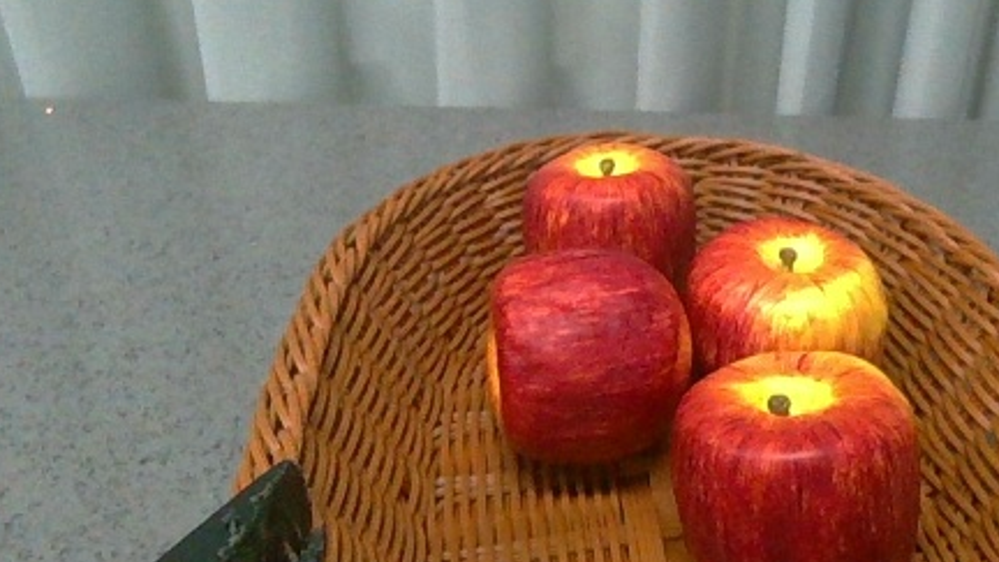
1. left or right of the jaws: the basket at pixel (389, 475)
Left.
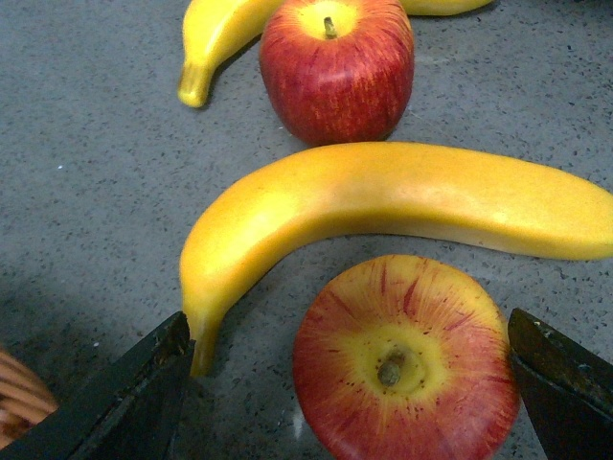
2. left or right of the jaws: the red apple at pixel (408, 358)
Right.
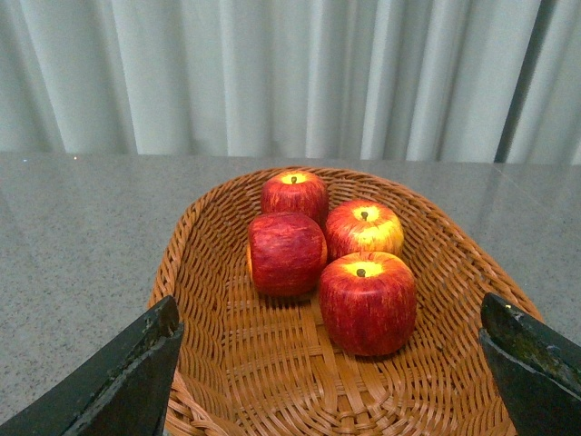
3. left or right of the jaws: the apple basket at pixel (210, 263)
Left.
